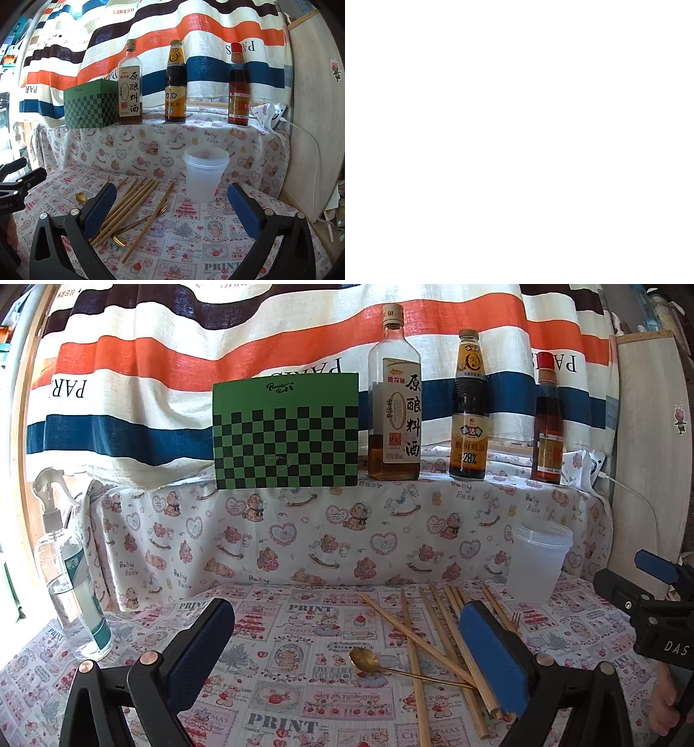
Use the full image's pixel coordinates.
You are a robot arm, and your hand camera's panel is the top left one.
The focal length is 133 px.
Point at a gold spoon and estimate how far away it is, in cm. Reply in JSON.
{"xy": [80, 197], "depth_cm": 22.0}
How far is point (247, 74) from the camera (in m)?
0.29
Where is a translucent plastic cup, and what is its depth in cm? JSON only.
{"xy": [205, 176], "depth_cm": 23.5}
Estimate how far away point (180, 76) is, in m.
0.31
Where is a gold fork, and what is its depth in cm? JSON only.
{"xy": [162, 210], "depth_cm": 23.4}
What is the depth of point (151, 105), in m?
0.39
